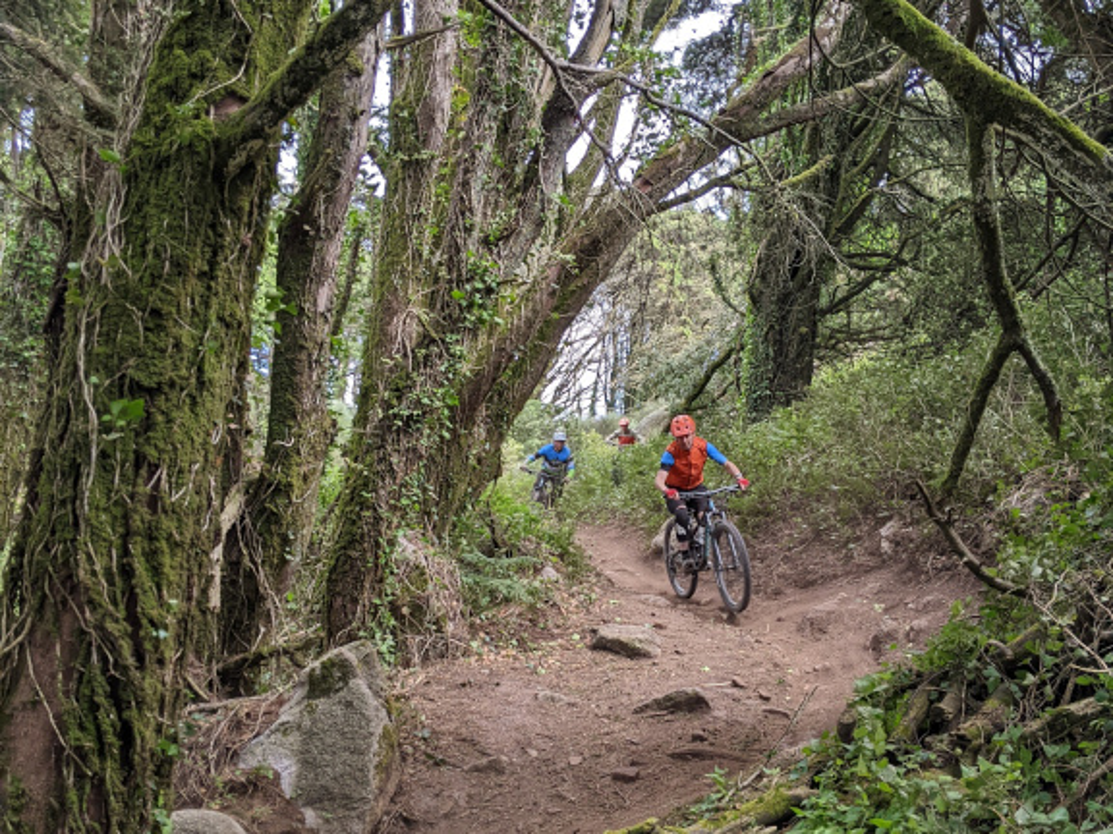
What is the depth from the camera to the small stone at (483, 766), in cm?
524.6
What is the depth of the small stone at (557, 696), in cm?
619.7
